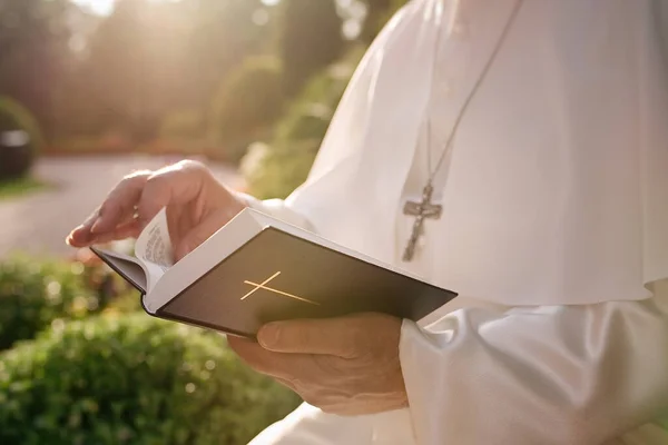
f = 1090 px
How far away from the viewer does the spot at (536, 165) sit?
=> Maybe 32.9 in.
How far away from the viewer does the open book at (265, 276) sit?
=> Maybe 27.3 in.
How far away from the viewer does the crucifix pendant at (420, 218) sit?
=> Maybe 35.2 in.
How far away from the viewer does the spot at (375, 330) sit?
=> Maybe 30.0 in.
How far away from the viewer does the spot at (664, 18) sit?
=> Maybe 31.5 in.
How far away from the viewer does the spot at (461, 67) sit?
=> Maybe 35.7 in.
